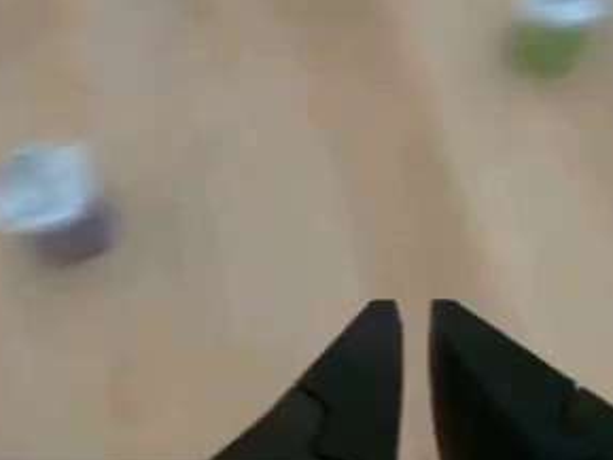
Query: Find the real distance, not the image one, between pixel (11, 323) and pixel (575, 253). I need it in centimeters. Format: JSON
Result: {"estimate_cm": 20.3}
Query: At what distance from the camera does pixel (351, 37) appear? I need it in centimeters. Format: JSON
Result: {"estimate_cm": 28.7}
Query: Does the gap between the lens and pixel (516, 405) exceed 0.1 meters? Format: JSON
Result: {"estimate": false}
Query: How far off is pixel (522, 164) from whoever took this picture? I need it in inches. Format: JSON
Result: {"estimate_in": 10.3}
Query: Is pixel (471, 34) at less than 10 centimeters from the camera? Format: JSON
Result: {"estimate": false}
